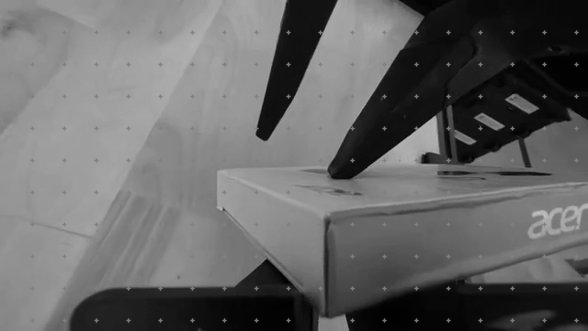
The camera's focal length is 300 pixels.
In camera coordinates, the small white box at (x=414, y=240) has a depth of 5.3 cm.
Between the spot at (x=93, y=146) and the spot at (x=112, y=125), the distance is 1.5 cm.
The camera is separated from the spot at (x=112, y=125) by 14.9 cm.
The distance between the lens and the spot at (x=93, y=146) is 14.0 cm.
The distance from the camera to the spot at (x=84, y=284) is 11.4 cm.
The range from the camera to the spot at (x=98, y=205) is 12.9 cm.
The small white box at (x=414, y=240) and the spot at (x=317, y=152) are 14.4 cm apart.
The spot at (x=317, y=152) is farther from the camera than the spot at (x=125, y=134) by 4.7 cm.
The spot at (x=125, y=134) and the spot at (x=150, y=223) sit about 4.9 cm from each other.
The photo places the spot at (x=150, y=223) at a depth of 13.4 cm.
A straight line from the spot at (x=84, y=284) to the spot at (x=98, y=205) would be 3.3 cm long.
